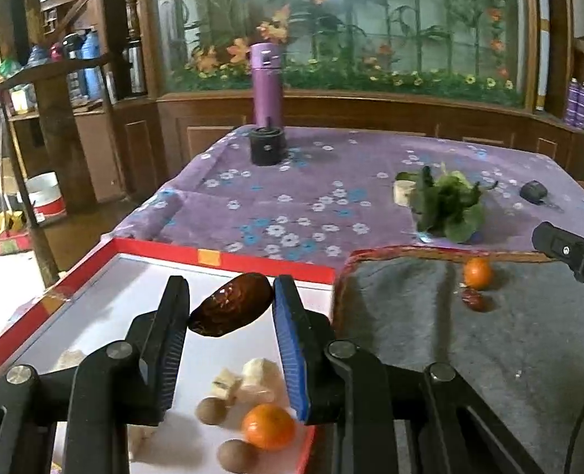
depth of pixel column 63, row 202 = 93.9 centimetres
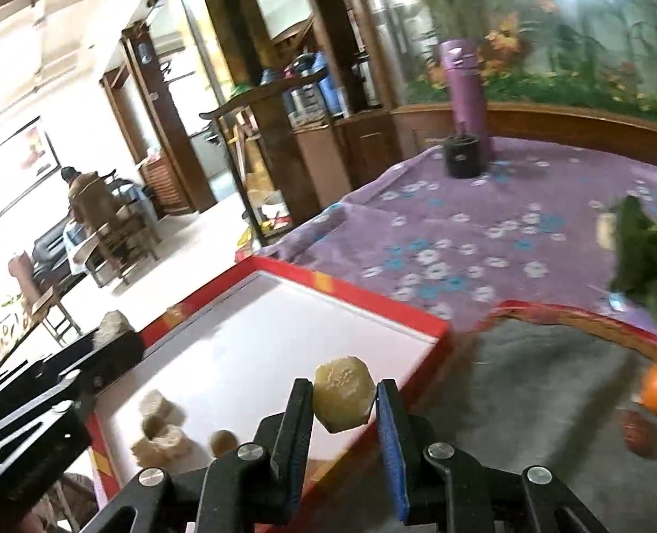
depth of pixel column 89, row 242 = 248.0 centimetres
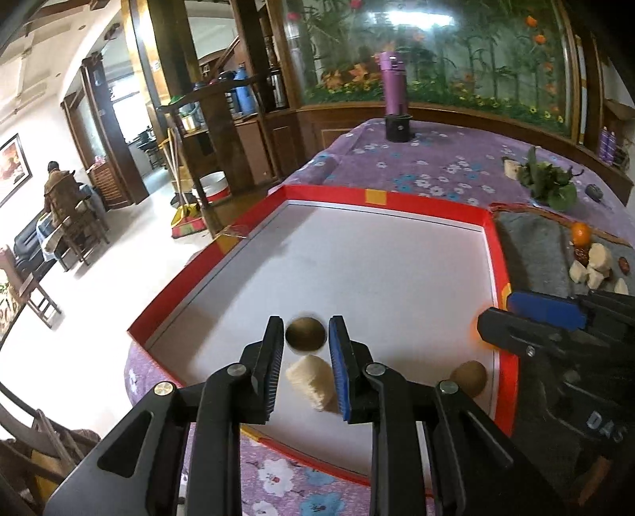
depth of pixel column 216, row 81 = 140.3 centimetres
